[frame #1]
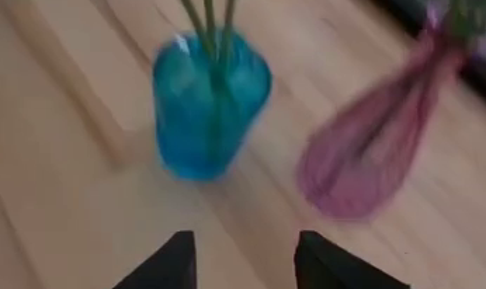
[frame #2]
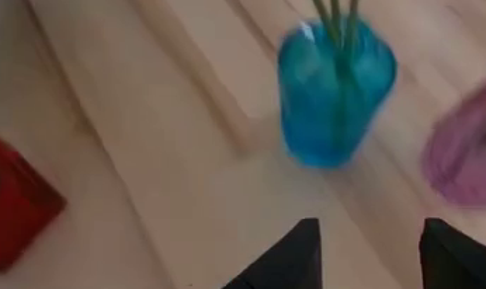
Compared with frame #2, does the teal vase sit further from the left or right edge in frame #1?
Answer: right
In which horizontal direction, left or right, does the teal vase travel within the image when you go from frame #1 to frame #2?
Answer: right
